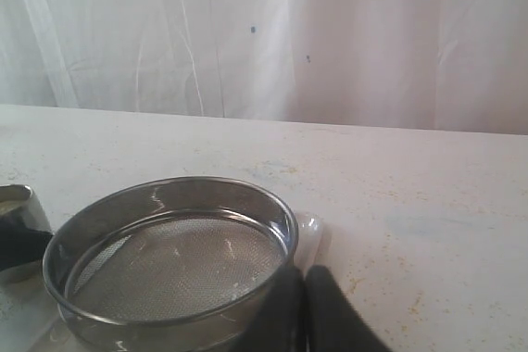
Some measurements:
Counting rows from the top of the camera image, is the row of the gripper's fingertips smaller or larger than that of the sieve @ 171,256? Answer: Larger.
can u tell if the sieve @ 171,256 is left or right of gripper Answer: Left.
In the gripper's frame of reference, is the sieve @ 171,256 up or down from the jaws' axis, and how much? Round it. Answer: Down 15 cm.
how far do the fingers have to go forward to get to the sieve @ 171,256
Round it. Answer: About 29 cm.
